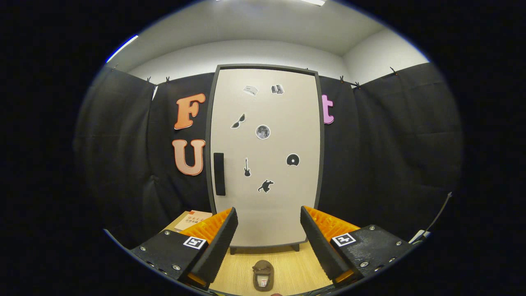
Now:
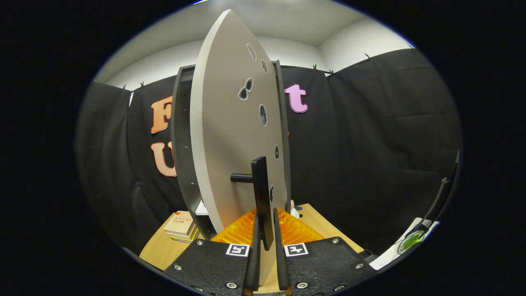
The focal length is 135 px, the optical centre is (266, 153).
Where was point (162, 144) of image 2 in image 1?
[184, 142]
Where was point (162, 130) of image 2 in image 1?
[186, 127]
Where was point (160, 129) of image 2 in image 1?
[184, 126]
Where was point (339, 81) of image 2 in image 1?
[364, 94]
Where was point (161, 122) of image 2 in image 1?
[186, 119]
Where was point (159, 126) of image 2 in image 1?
[183, 123]
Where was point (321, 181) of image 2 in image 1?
[338, 192]
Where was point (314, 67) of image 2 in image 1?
[341, 78]
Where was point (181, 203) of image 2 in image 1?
[196, 203]
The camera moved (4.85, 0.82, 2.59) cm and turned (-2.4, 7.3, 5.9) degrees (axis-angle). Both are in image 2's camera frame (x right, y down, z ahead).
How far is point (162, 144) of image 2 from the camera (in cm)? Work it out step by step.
In image 1: (184, 142)
Lens distortion: too large to triangulate
Depth by eye ≈ 75.7 cm
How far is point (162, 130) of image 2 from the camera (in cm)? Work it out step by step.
In image 1: (186, 127)
Lens distortion: too large to triangulate
Depth by eye ≈ 74.2 cm
